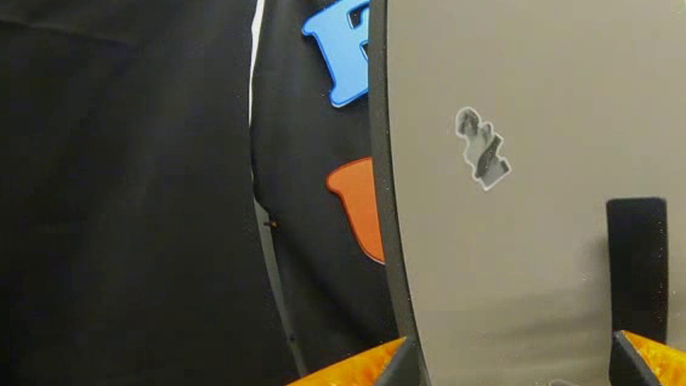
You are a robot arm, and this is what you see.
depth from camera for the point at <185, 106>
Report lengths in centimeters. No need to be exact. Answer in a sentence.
From where the picture was taken, the point at <185, 106> is about 80 cm away.
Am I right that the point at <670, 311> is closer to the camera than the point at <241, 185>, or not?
Yes
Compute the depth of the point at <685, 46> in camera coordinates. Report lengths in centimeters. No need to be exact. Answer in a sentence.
The distance from the camera to the point at <685, 46> is 13 cm.
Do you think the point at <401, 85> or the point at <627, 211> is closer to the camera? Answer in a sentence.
Of the point at <401, 85> and the point at <627, 211>, the shallower in depth is the point at <627, 211>.
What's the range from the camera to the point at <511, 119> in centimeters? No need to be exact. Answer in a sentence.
The point at <511, 119> sits 22 cm from the camera.
